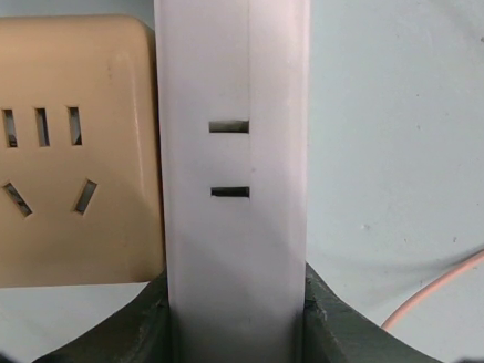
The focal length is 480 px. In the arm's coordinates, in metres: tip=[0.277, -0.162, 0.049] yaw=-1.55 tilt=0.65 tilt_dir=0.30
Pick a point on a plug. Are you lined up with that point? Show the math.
Plug: at (7, 102)
Where the gripper would land, going straight down: (241, 273)
Error right in the image ≈ -0.034 m
Error up in the image ≈ 0.054 m
Image right, in the arm's axes = (cos(yaw), sin(yaw)) = (cos(-1.55), sin(-1.55)) = (0.021, -1.000)
Image up, in the arm's axes = (-sin(yaw), cos(yaw)) = (1.000, 0.021)
Move = error right × image right + error up × image up = -0.034 × (0.021, -1.000) + 0.054 × (1.000, 0.021) = (0.053, 0.035) m
Target = tip + move = (0.277, -0.162) + (0.053, 0.035) = (0.330, -0.127) m
Length of the move = √(0.053² + 0.035²) = 0.064 m
Lined up (within 0.02 m)? 0.064 ≥ 0.02, so no
